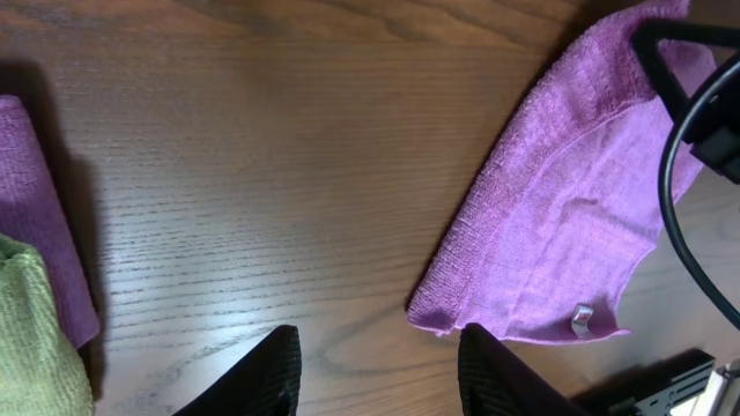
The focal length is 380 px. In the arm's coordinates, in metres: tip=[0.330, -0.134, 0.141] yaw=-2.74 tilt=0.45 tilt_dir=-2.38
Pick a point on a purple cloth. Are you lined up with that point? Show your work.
Purple cloth: pixel (31, 217)
Spot straight below the gripper: (269, 196)
Error right in the picture ~ -0.104 m
Error up in the picture ~ 0.009 m, after correcting for the viewing angle (in raw pixels, the point is below the landing spot)
Picture right, in the arm's axes = (cos(yaw), sin(yaw)) = (cos(-2.74), sin(-2.74)) = (-0.920, -0.391)
Picture up, in the arm's axes = (-sin(yaw), cos(yaw)) = (0.391, -0.920)
Move = error right * picture right + error up * picture up = -0.104 * (-0.920, -0.391) + 0.009 * (0.391, -0.920) = (0.099, 0.032) m
New position = tip + move = (0.330, -0.134) + (0.099, 0.032) = (0.429, -0.102) m
Length of the move = sqrt(0.099**2 + 0.032**2) = 0.104 m
Lined up (within 0.02 m)? 0.104 >= 0.02, so no
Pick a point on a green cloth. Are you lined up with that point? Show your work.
Green cloth: pixel (44, 385)
Spot straight below the gripper: (269, 196)
Error right in the picture ~ -0.109 m
Error up in the picture ~ -0.061 m
Picture right, in the arm's axes = (cos(yaw), sin(yaw)) = (cos(-2.74), sin(-2.74)) = (-0.920, -0.391)
Picture up, in the arm's axes = (-sin(yaw), cos(yaw)) = (0.391, -0.920)
Move = error right * picture right + error up * picture up = -0.109 * (-0.920, -0.391) + (-0.061) * (0.391, -0.920) = (0.076, 0.099) m
New position = tip + move = (0.330, -0.134) + (0.076, 0.099) = (0.406, -0.035) m
Length of the move = sqrt(0.076**2 + 0.099**2) = 0.125 m
Lined up (within 0.02 m)? 0.125 >= 0.02, so no
